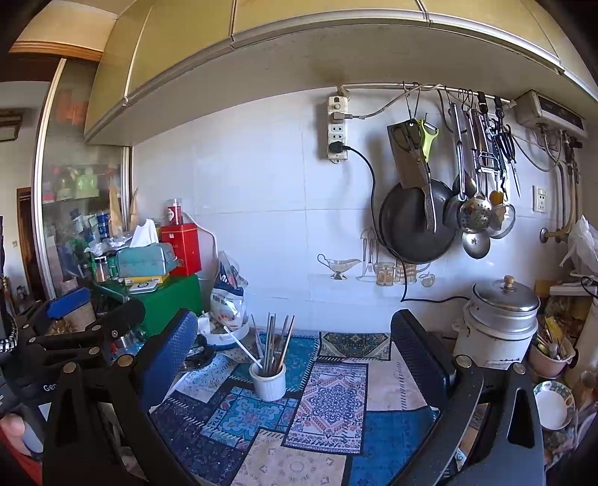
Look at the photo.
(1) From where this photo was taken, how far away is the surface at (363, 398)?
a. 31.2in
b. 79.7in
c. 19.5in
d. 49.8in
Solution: c
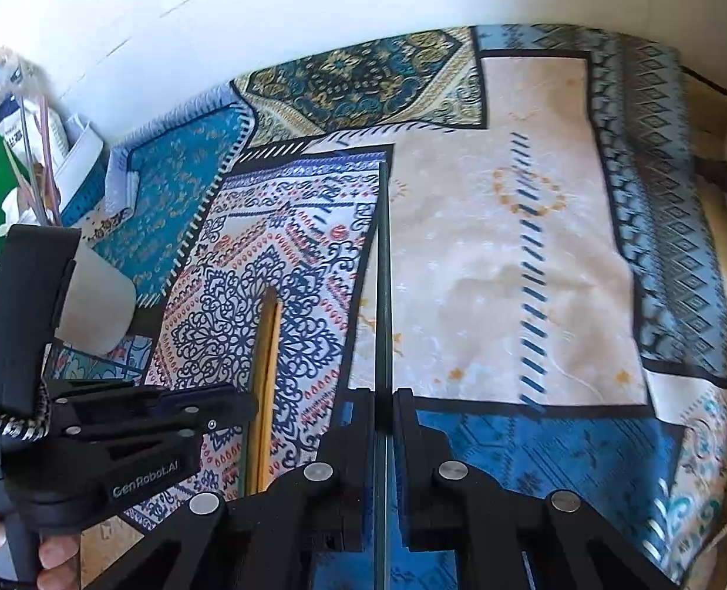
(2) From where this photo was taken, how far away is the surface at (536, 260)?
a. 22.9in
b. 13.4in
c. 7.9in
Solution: c
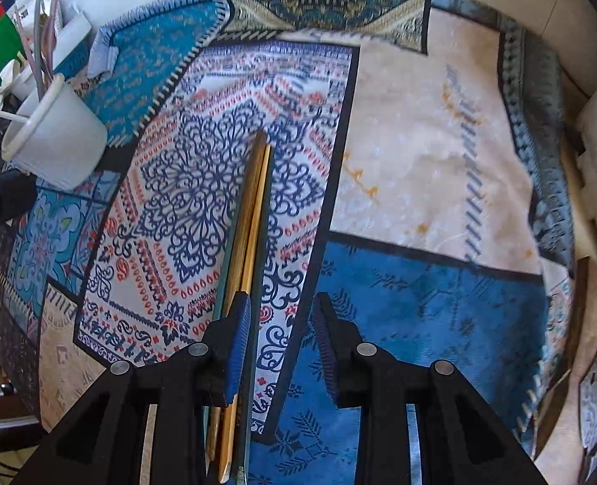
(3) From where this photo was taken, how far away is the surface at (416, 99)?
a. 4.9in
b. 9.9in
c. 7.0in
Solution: c
